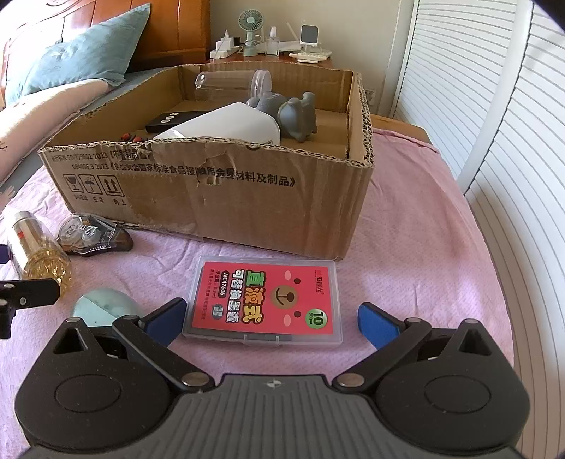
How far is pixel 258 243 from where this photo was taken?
0.17 metres

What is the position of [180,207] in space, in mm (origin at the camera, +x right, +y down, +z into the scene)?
(-59, -22, 158)

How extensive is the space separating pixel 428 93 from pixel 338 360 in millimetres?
942

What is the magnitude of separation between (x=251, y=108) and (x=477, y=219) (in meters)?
0.48

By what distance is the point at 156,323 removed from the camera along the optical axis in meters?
0.10

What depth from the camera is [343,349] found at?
0.450 feet

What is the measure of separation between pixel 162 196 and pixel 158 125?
0.492 ft

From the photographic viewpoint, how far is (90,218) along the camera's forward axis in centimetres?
18.2

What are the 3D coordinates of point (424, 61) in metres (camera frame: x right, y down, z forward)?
(0.545, -0.656, 0.670)

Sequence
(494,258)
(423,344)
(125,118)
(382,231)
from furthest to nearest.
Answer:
1. (494,258)
2. (125,118)
3. (382,231)
4. (423,344)

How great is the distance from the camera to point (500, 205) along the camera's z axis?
0.34m

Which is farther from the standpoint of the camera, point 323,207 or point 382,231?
point 382,231

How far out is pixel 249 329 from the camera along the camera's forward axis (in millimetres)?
136

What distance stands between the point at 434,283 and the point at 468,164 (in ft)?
1.49

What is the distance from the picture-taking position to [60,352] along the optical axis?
0.192ft

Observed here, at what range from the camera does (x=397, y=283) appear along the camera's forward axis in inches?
6.48

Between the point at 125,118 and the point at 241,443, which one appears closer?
the point at 241,443

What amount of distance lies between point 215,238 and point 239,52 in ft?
3.43

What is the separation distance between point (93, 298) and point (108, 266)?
0.04 meters

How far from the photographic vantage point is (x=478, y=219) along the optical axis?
411mm

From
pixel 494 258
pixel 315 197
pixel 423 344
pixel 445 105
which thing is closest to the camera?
pixel 423 344

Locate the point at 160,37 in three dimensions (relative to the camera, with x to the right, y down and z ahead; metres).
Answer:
(-0.475, -0.851, 0.767)

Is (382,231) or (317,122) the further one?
(317,122)
